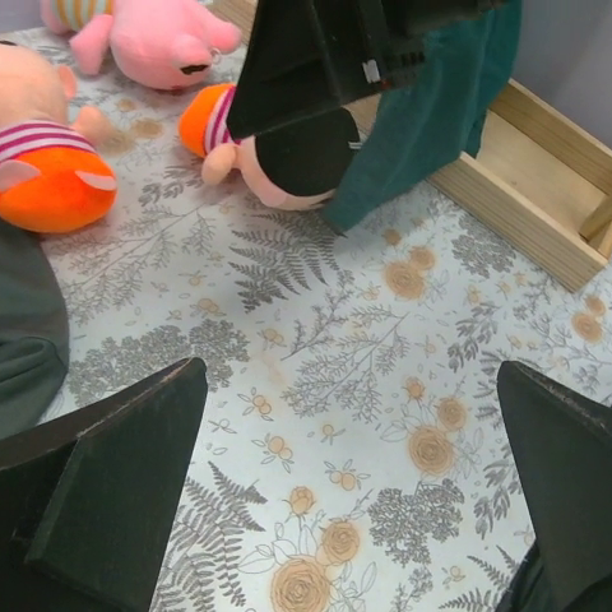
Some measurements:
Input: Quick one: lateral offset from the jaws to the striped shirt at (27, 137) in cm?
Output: 23.9 cm to the left.
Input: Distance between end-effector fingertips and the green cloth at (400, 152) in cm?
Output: 29.5 cm.
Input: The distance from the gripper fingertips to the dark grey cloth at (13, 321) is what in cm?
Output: 31.1 cm.
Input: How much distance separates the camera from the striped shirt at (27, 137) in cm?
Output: 35.9 cm.
